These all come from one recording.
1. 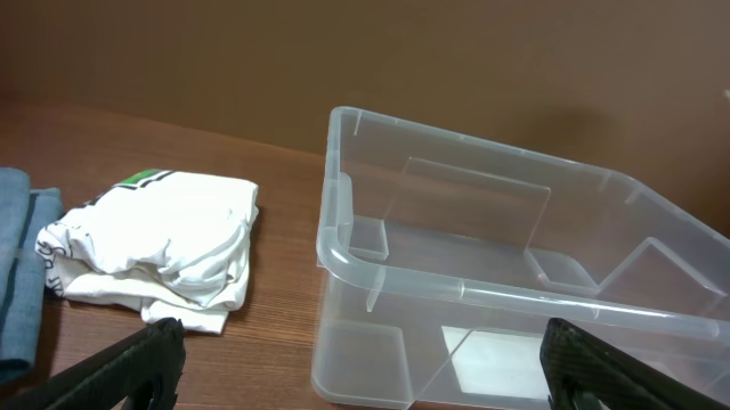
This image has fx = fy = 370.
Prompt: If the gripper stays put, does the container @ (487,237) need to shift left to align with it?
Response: yes

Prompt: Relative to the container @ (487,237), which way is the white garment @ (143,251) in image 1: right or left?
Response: left

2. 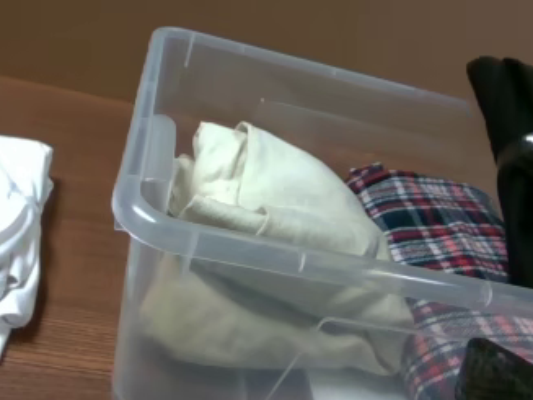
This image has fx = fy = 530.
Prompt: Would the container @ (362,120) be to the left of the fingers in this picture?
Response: no

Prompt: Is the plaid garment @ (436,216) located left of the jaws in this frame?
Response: no

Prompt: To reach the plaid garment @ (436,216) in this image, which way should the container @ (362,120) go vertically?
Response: down

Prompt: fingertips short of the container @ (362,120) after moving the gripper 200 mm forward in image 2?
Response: yes

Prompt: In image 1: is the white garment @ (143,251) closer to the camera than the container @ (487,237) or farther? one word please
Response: closer

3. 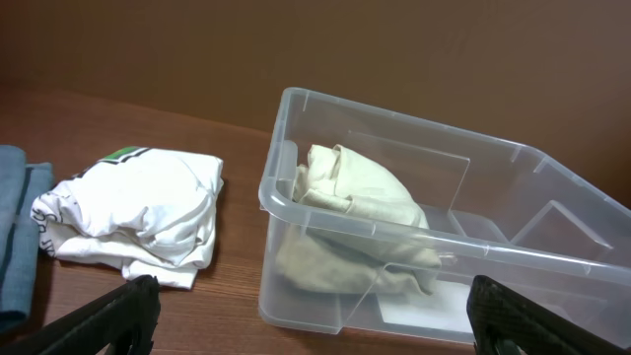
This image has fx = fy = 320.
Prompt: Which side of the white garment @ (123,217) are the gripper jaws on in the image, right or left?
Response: right

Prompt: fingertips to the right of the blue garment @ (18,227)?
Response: yes

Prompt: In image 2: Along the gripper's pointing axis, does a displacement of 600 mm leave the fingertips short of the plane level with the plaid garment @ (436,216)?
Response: no

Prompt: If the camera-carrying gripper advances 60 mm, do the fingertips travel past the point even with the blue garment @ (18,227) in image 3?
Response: no

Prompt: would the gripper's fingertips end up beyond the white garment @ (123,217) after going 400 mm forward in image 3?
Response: yes

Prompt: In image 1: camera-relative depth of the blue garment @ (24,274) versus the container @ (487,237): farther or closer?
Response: closer

